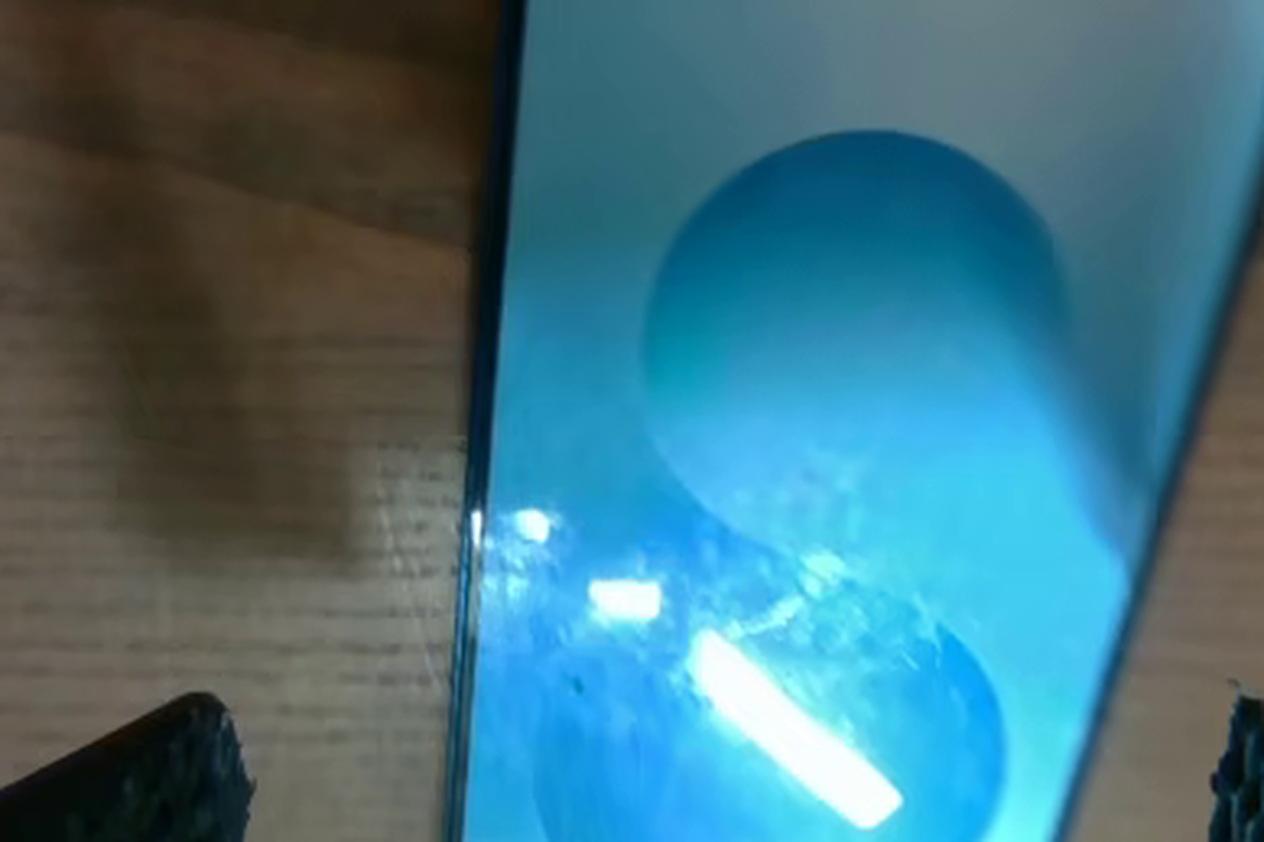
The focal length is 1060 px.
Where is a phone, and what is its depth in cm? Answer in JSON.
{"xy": [904, 43], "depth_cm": 10.4}
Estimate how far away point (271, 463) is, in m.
0.11
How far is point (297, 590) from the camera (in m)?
0.12
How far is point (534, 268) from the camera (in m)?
0.11
